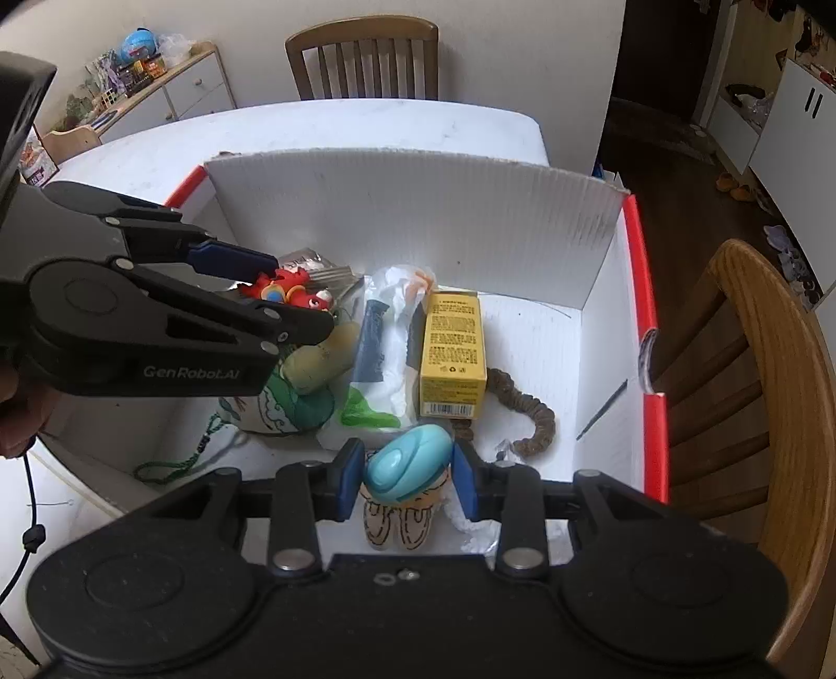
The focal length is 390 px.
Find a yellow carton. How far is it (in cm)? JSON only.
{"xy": [454, 373], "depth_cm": 18.0}
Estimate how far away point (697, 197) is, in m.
1.490
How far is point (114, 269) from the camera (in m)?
0.104
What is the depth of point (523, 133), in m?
0.399
